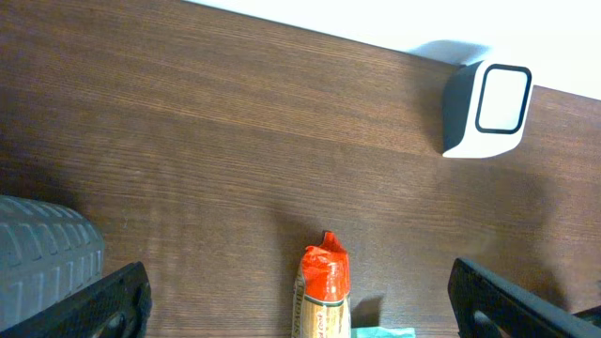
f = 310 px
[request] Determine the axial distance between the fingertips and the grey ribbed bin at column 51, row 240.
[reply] Approx. 11.3 cm
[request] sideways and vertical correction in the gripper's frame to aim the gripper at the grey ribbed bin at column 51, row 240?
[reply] Left by 19.2 cm, down by 7.9 cm
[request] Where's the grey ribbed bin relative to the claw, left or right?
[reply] Left
